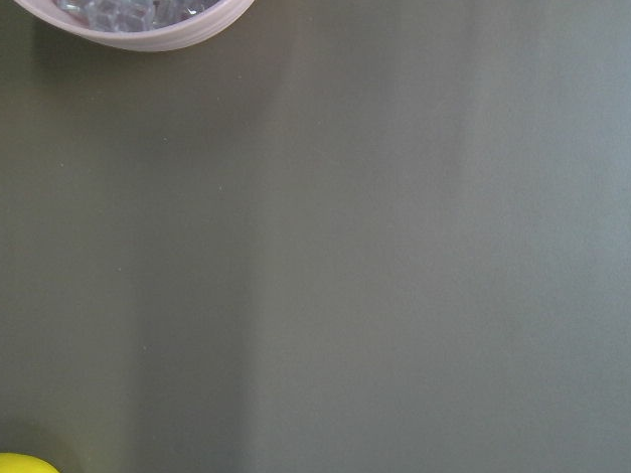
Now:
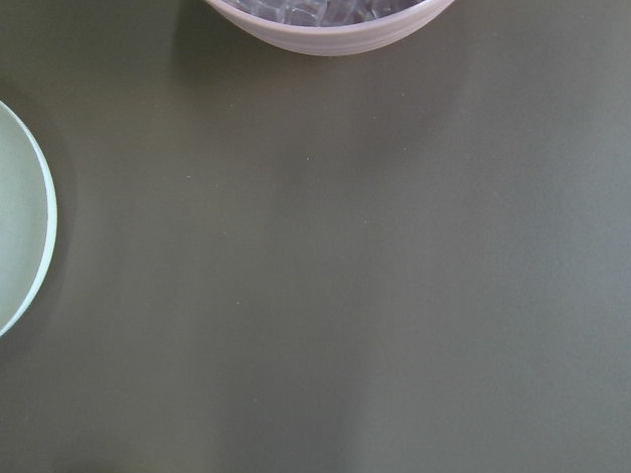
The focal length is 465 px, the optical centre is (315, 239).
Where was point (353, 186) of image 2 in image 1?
[207, 160]
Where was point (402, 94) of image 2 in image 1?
[238, 76]
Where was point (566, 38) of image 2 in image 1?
[367, 18]
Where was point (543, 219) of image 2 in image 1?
[363, 171]
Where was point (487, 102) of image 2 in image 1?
[309, 77]
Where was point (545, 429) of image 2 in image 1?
[380, 337]
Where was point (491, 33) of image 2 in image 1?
[307, 18]
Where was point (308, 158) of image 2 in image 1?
[165, 139]
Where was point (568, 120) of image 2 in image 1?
[375, 87]
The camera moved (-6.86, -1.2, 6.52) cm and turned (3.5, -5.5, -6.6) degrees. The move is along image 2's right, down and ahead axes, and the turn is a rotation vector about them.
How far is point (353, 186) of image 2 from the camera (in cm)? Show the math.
Same point in image 1: (207, 160)
Lens distortion: small
With the camera's turn undone = (207, 160) rotated by (-3.5, 5.5, 6.6) degrees = (262, 181)
Parallax in x = 262 - 353 = -91 px
Pixels from centre = 262 - 315 = -53 px
Depth = (focal length · move right - pixels from centre · move ahead) / parallax = (465 · (-6.86) - (-53) · 6.52) / (-91) = (-3189.9 - (-345.56)) / (-91) = -2844.34 / (-91) = 31.3 cm
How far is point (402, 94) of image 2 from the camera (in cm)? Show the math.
Same point in image 1: (238, 76)
Lens distortion: small
With the camera's turn undone = (238, 76) rotated by (-3.5, 5.5, 6.6) degrees = (301, 104)
Parallax in x = 301 - 402 = -101 px
Pixels from centre = 301 - 315 = -14 px
Depth = (focal length · move right - pixels from centre · move ahead) / parallax = (465 · (-6.86) - (-14) · 6.52) / (-101) = (-3189.9 - (-91.28)) / (-101) = -3098.62 / (-101) = 30.7 cm
